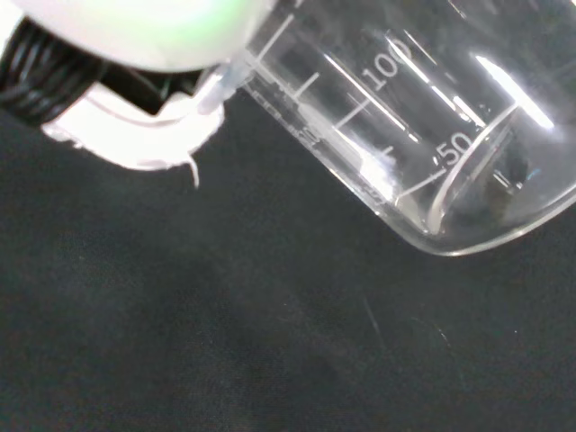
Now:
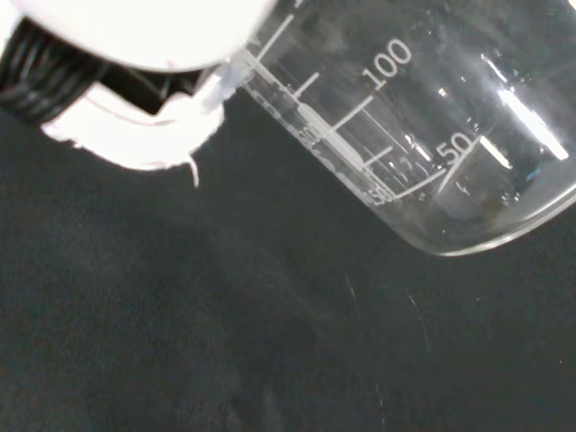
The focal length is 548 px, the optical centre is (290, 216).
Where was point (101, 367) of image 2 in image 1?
[101, 411]
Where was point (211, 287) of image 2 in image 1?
[220, 322]
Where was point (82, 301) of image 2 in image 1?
[81, 339]
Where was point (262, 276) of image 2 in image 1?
[275, 309]
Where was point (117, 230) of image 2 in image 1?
[120, 263]
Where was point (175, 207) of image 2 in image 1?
[180, 237]
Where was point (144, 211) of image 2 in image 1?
[148, 242]
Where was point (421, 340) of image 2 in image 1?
[456, 379]
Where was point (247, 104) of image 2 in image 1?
[254, 132]
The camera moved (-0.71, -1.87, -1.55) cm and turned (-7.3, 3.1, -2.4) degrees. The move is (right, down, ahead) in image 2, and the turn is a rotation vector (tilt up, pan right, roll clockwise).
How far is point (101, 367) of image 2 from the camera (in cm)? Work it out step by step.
Match in image 1: (101, 411)
Lens distortion: small
Corrected for the turn = (101, 411) rotated by (7.3, -3.1, 2.4) degrees = (68, 330)
Shift in y = 330 − 367 = -37 px
Pixels from centre = 330 − 216 = 114 px
Depth = (focal length × move down − pixels from centre × move ahead) ÷ shift = (548 × (-1.87) − 114 × (-1.55)) ÷ (-37) = (-1024.76 − (-176.7)) ÷ (-37) = -848.06 ÷ (-37) = 22.9 cm
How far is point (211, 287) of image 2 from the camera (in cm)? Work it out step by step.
Match in image 1: (220, 322)
Lens distortion: small
Corrected for the turn = (220, 322) rotated by (7.3, -3.1, 2.4) degrees = (188, 248)
Shift in y = 248 − 287 = -39 px
Pixels from centre = 248 − 216 = 32 px
Depth = (focal length × move down − pixels from centre × move ahead) ÷ shift = (548 × (-1.87) − 32 × (-1.55)) ÷ (-39) = (-1024.76 − (-49.6)) ÷ (-39) = -975.16 ÷ (-39) = 25.0 cm
